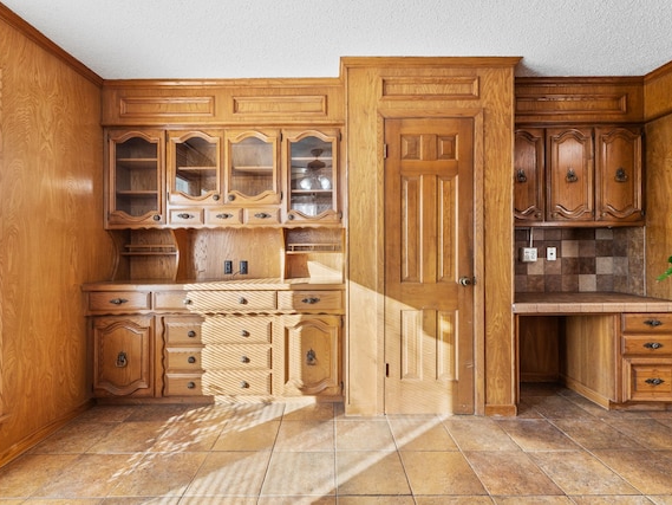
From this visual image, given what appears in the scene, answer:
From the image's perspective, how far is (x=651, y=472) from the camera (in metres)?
2.21

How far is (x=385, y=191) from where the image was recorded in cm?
291

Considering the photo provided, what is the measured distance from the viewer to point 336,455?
2359mm

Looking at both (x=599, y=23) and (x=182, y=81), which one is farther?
(x=182, y=81)

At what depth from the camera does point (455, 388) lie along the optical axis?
2.92 m

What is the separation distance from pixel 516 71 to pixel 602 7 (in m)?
0.77

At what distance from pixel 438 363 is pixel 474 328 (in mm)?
355

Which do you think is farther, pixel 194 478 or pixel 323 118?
pixel 323 118

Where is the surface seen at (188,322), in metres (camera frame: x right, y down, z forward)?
(-1.13, 0.53, 3.11)

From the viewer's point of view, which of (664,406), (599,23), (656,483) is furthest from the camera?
(664,406)

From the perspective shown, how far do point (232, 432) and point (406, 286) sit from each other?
1.52 meters

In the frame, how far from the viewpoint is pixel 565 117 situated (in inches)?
129

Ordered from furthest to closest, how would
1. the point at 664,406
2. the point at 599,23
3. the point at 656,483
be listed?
the point at 664,406, the point at 599,23, the point at 656,483

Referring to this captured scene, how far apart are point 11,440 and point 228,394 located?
1.31 meters

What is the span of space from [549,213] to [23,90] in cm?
378

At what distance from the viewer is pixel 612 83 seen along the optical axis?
129 inches

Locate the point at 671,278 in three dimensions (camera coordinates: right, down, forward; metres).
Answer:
(2.50, 0.19, 3.09)

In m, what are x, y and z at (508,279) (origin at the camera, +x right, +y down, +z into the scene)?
(1.22, 0.19, 2.93)

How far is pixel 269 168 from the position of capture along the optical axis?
3.25 meters

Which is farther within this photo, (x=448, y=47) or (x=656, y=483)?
(x=448, y=47)

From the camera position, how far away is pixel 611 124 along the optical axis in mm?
3335

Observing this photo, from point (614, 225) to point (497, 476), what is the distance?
229cm

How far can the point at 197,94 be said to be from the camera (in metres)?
3.23
